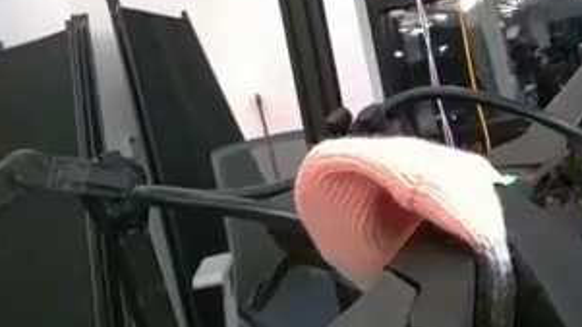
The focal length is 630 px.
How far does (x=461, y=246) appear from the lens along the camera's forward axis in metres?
0.08

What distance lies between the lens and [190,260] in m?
2.77

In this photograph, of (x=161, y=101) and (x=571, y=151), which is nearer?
(x=571, y=151)

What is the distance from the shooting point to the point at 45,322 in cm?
280.1

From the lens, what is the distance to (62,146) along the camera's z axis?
2845 mm

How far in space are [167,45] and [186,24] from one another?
0.34 meters

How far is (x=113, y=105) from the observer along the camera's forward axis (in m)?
2.95

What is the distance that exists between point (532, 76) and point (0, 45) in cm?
269.8

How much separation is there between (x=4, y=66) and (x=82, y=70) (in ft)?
1.48

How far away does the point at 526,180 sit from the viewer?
34.7cm

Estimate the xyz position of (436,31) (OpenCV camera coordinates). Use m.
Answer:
(0.837, -0.758, 3.482)

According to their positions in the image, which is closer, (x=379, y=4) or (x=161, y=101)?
(x=161, y=101)

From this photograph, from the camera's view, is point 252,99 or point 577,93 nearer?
point 577,93

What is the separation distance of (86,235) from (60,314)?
329 millimetres

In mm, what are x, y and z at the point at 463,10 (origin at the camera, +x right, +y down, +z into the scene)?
(981, -873, 3409)

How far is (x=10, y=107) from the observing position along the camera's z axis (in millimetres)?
3039

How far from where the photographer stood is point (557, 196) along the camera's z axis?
0.34 m
